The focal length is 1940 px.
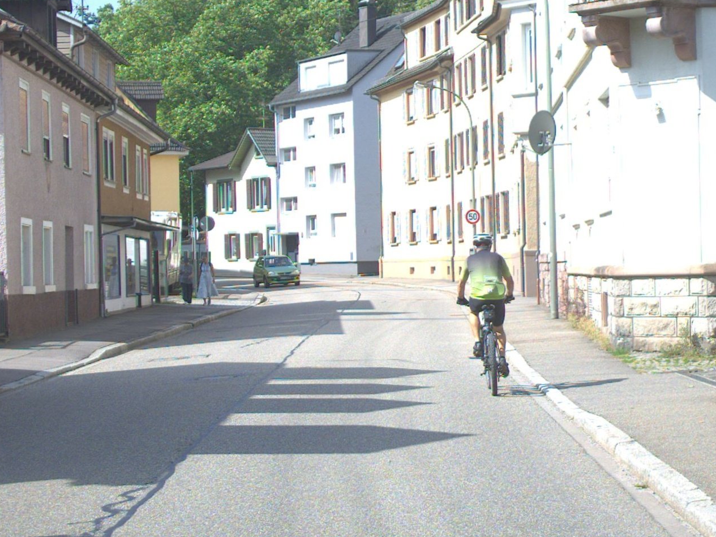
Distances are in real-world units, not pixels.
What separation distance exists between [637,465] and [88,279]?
3109cm

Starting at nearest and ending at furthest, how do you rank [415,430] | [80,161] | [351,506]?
[351,506] → [415,430] → [80,161]

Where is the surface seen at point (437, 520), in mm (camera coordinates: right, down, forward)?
(462, 1459, 11274)

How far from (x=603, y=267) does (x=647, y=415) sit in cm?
1554

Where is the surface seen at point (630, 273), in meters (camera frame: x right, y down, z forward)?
(3.79, 0.07, 26.86)

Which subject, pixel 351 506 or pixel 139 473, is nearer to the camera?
pixel 351 506

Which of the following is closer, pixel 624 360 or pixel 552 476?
pixel 552 476

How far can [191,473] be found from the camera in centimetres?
1379

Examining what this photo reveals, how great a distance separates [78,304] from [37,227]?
4.90m

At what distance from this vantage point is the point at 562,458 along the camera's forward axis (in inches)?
577

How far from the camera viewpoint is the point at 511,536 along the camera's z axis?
1061 centimetres

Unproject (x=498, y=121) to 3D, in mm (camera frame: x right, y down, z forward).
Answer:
(5481, -5693, 75772)

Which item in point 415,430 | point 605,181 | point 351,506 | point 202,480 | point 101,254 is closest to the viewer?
point 351,506

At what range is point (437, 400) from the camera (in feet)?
67.5

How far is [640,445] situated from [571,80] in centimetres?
2806

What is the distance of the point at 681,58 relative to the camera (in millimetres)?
26309

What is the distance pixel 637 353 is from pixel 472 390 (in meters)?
5.48

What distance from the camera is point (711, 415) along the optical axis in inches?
658

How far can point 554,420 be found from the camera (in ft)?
58.7

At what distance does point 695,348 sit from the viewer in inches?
1025

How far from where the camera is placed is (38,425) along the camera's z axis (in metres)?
19.3

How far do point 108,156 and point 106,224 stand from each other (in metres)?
1.92

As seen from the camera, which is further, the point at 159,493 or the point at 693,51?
the point at 693,51
